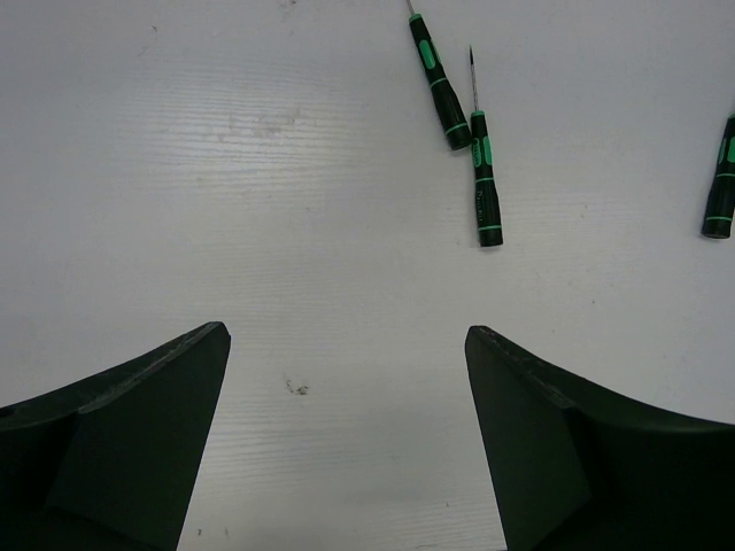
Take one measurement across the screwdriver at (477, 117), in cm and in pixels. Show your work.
Actual size ≈ 14.5 cm
Edges: (470, 47), (491, 246)
Size in the image = √((491 - 470)² + (246 - 47)²) = 200 px
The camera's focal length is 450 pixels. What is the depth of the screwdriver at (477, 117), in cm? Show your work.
Distance = focal length × actual size / size in the image = 450 × 14.5 / 200 = 32.6 cm
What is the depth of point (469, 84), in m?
0.325
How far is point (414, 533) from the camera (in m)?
0.336
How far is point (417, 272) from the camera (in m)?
0.327
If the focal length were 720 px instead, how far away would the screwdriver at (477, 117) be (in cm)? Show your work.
Distance = focal length × actual size / size in the image = 720 × 14.5 / 200 = 52.2 cm
